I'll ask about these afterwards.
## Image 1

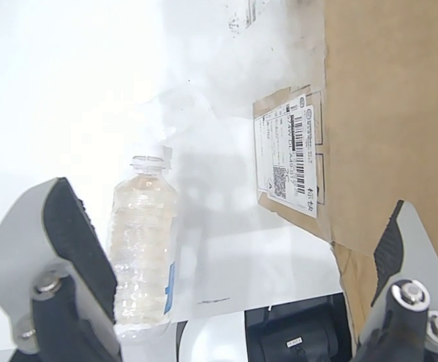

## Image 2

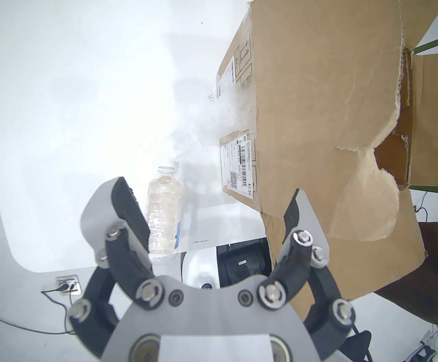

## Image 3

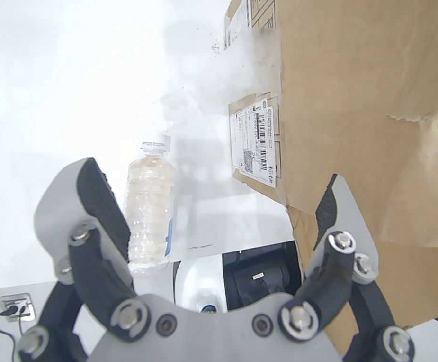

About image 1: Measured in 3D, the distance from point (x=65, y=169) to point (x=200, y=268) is 7.7 inches.
